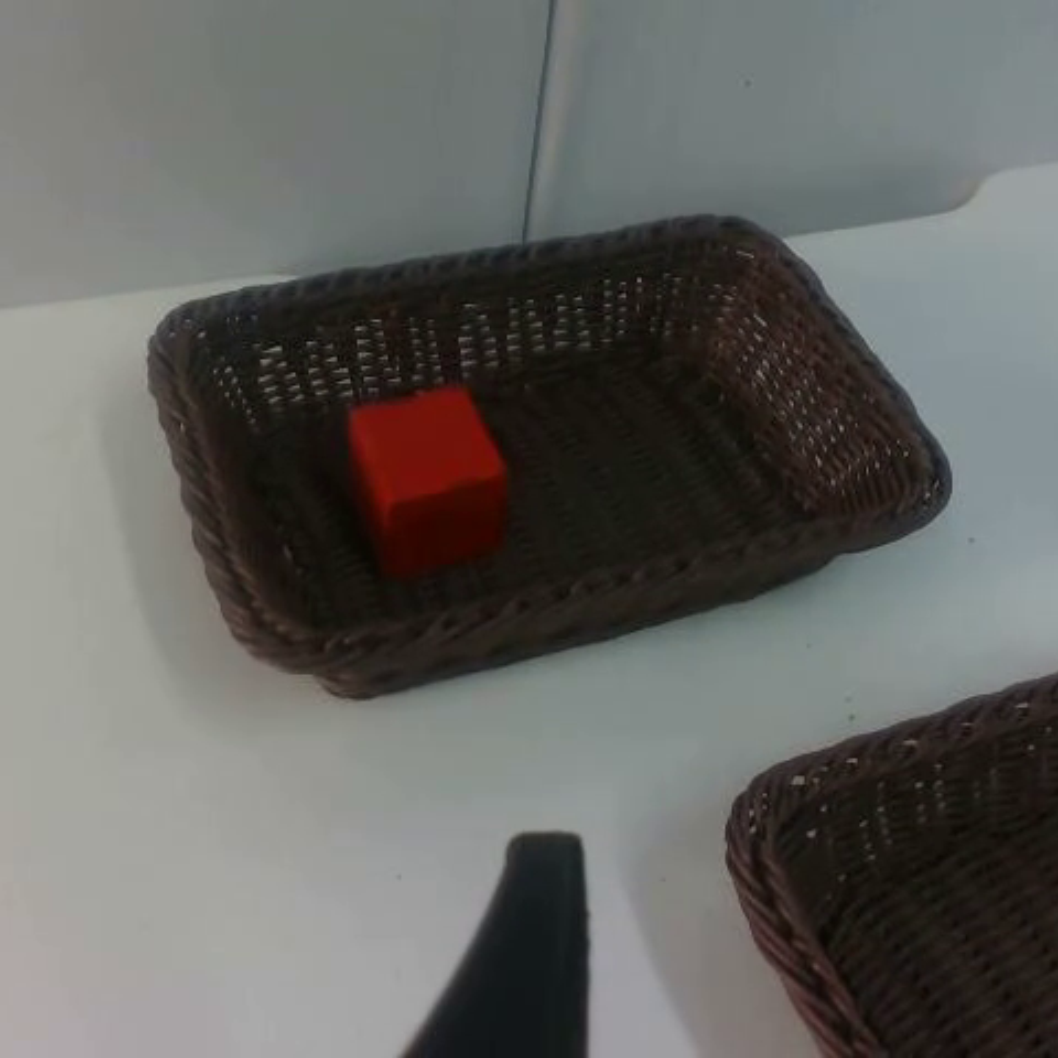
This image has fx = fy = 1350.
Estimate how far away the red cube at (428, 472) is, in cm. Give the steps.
Physical size ≈ 6.8 cm
Edge pixels: (410, 398), (451, 563)
Apparent size = √((451 - 410)² + (563 - 398)²) = 170 px
Depth = focal length · physical size / apparent size = 1350 · 6.8 / 170 = 54.0 cm
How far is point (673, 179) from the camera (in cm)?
72.0
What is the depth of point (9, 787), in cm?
49.1
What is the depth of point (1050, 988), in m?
0.466
